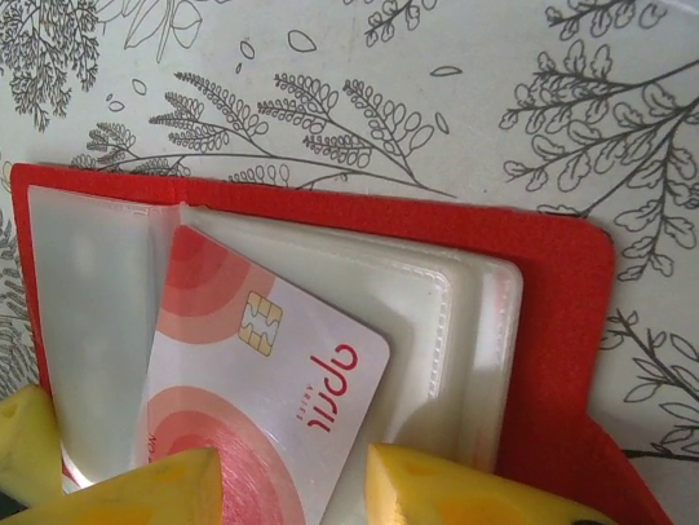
In the gripper's forward direction, the gap from the tips to the bowed credit card measures 2 cm.
For a straight-on approach to the bowed credit card, shift the end effector 1 cm left and 1 cm up.
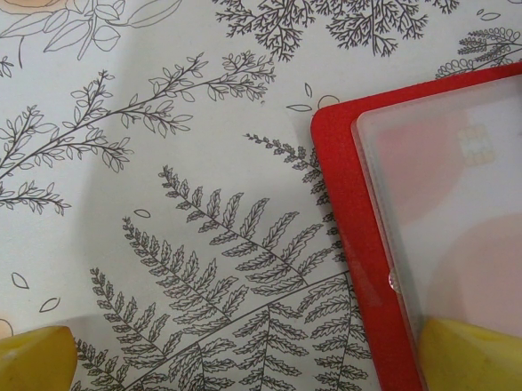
In the gripper's forward direction, the gap from the tips to the floral printed table cover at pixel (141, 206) measures 3 cm.
For a straight-on approach to the floral printed table cover, shift the end effector 3 cm left and 3 cm up.
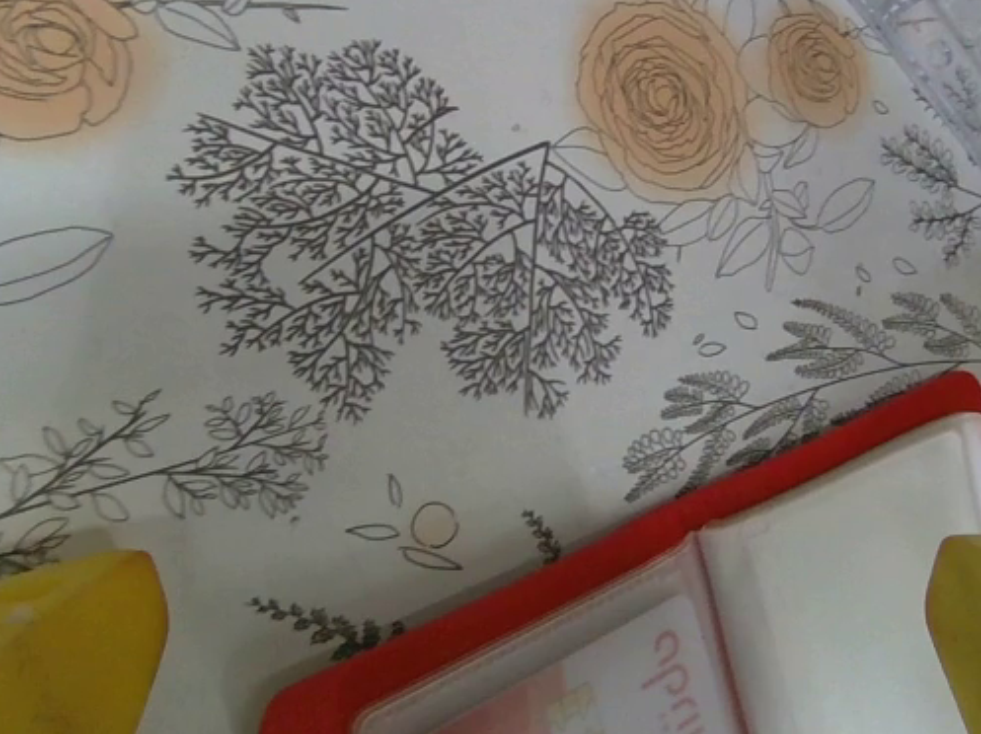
In the gripper's forward direction, the gap from the tips to the floral printed table cover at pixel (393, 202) measures 5 cm.
For a straight-on approach to the floral printed table cover, shift the end effector 2 cm left and 3 cm up.
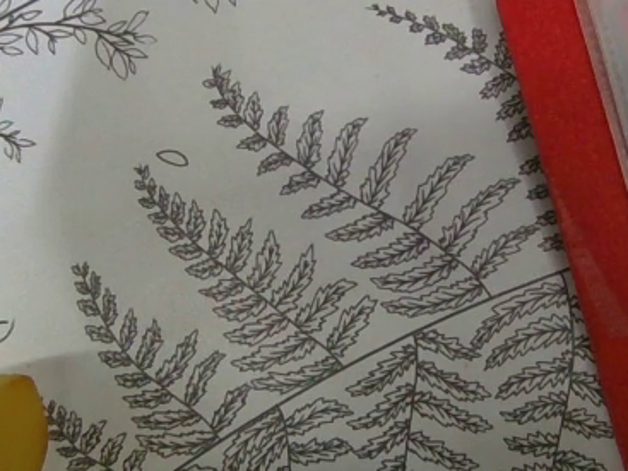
In the gripper's forward direction, the gap from the tips to the floral printed table cover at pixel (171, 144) measures 3 cm.
For a straight-on approach to the floral printed table cover, shift the end effector 3 cm left and 3 cm up.
